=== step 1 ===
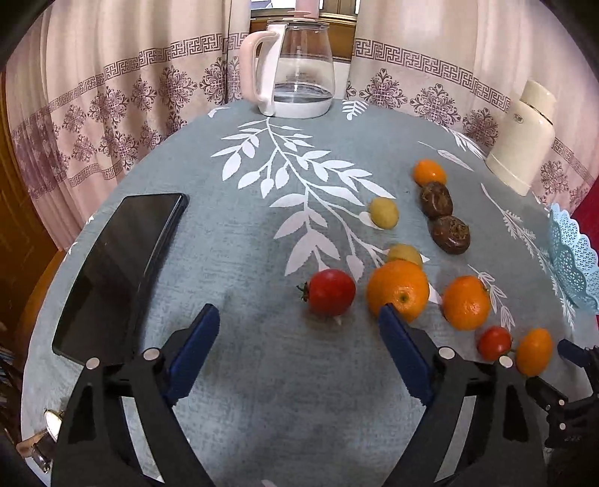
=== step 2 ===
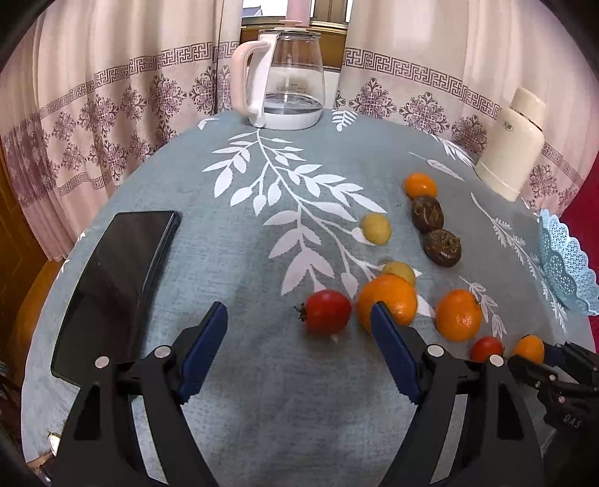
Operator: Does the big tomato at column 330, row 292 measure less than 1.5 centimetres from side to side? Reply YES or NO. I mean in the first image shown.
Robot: NO
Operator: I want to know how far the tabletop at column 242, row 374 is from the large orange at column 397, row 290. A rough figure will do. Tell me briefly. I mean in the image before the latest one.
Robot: The distance is about 10 centimetres.
